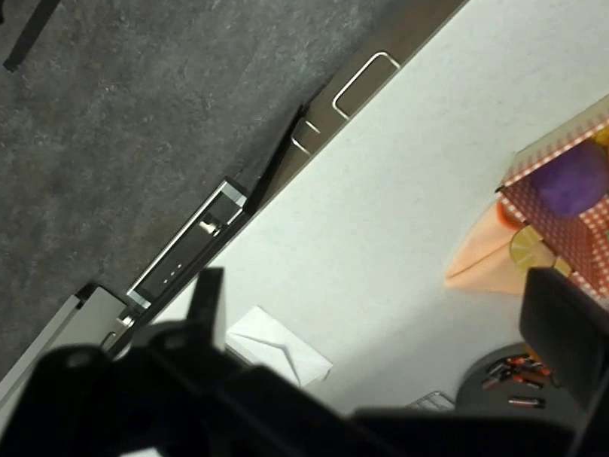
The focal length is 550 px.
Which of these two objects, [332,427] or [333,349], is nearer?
[332,427]

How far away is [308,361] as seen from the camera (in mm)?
931

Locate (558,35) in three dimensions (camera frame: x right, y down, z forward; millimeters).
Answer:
(266, -204, 599)

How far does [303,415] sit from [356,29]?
1.575 meters

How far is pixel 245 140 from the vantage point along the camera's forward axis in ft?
5.876

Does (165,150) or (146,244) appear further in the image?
(146,244)

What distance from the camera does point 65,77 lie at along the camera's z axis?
71.05 inches

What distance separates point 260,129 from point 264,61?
0.217 m

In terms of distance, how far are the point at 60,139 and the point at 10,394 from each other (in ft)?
2.928

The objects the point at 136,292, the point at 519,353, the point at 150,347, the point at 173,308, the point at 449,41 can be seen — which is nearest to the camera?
the point at 150,347

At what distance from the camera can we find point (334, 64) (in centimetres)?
160.8

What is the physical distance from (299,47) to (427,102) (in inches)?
40.24

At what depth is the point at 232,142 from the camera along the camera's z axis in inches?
71.05

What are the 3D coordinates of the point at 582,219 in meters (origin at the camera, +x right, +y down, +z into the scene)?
(0.319, -0.011, 0.665)

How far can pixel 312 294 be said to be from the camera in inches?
33.75

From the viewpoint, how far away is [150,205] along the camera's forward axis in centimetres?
200.7

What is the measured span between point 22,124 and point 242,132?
0.843m

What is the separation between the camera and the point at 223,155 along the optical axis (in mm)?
1834

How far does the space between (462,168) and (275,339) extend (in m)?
0.417

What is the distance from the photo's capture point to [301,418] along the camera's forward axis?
0.087m

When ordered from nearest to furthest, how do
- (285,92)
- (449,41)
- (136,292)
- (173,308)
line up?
(449,41) → (173,308) → (136,292) → (285,92)

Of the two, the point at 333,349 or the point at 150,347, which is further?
the point at 333,349

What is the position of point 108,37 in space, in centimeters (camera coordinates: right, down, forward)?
(-62.5, -60.9, 170.3)
